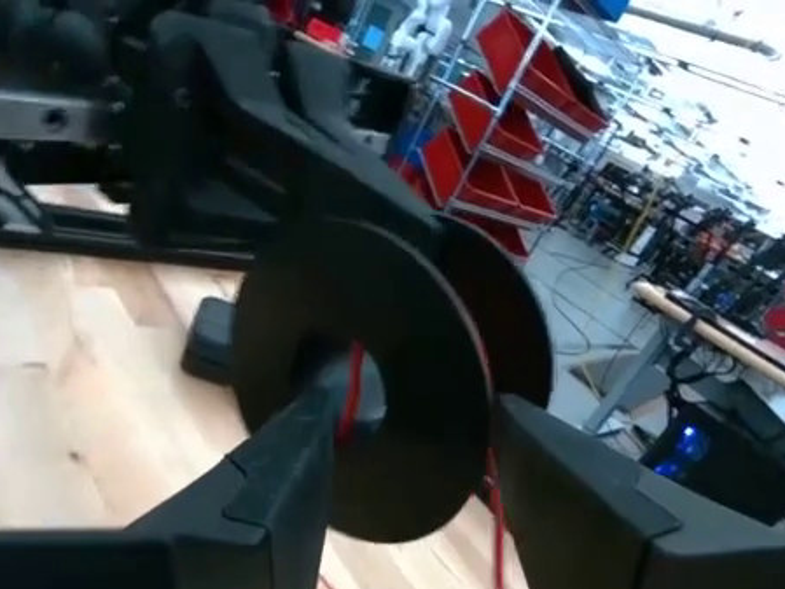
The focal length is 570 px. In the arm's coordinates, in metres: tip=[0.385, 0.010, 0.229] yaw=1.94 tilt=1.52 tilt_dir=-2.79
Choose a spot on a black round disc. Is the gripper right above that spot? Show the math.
Black round disc: pixel (387, 378)
Going straight down, the gripper lands at: (417, 413)
Error right in the picture ≈ -0.008 m
Error up in the picture ≈ 0.001 m
Picture right, in the arm's axes = (cos(yaw), sin(yaw)) = (cos(1.94), sin(1.94)) = (-0.361, 0.933)
Picture up, in the arm's axes = (-sin(yaw), cos(yaw)) = (-0.933, -0.361)
Move = error right · picture right + error up · picture up = -0.008 · (-0.361, 0.933) + 0.001 · (-0.933, -0.361) = (0.002, -0.008) m
Goal = tip + move = (0.385, 0.010) + (0.002, -0.008) = (0.387, 0.002) m
Length of the move = √(0.002² + (-0.008)²) = 0.008 m
Lined up (within 0.02 m)? 0.008 < 0.02, so yes
